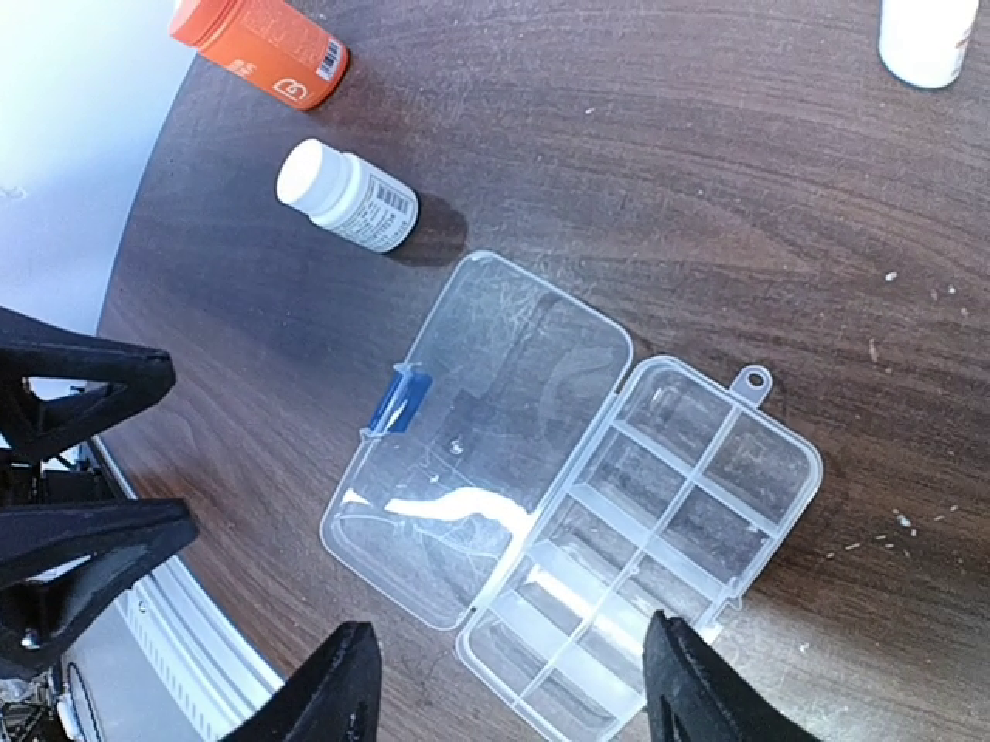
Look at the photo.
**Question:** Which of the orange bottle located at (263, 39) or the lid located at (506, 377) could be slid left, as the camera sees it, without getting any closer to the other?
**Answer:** the orange bottle

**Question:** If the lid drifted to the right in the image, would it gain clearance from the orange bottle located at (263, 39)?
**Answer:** yes

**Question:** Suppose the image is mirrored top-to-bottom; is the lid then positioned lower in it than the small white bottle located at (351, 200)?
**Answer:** no

